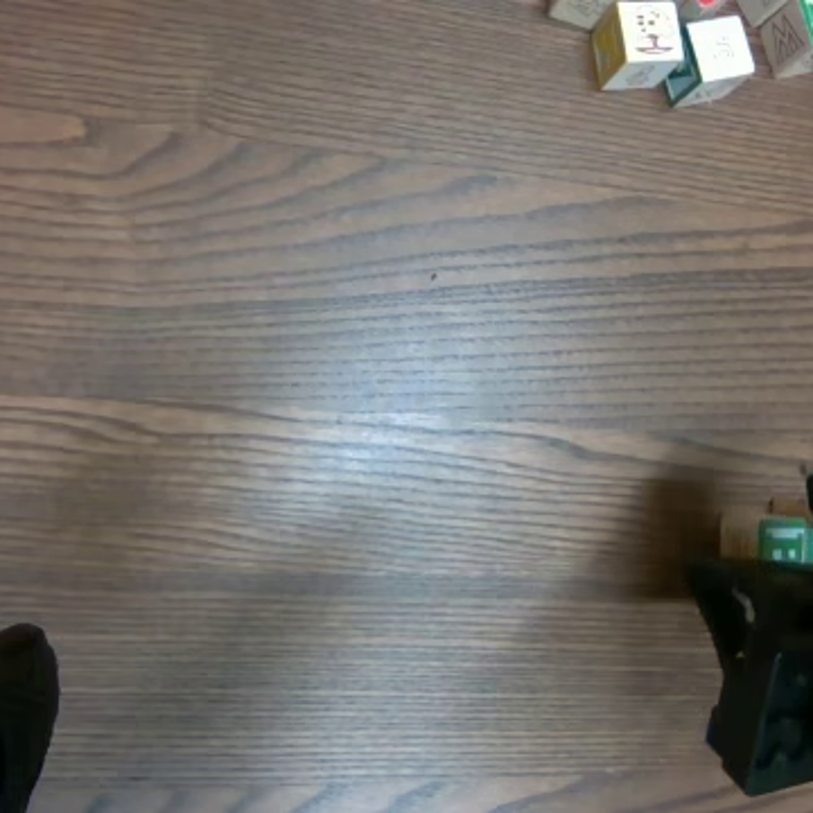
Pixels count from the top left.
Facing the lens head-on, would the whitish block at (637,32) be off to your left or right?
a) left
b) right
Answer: a)
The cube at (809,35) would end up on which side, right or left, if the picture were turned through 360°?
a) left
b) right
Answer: b)
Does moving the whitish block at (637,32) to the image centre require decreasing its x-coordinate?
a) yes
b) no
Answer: a)
